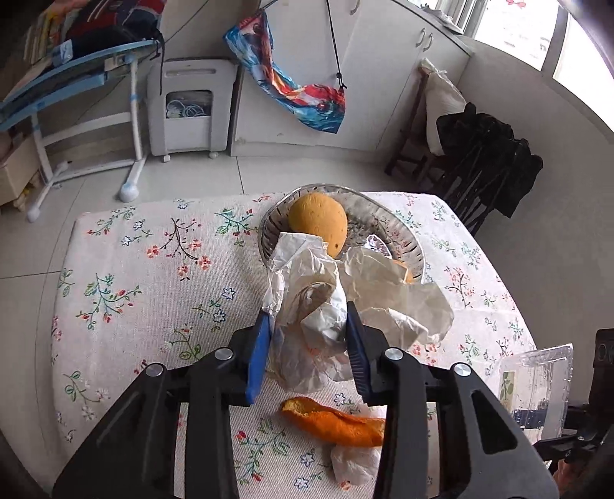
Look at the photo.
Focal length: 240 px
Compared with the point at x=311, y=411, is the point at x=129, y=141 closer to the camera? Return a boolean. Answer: False
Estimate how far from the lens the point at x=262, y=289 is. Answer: 162 mm
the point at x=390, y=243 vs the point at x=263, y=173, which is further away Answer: The point at x=263, y=173
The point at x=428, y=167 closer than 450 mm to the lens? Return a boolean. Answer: False
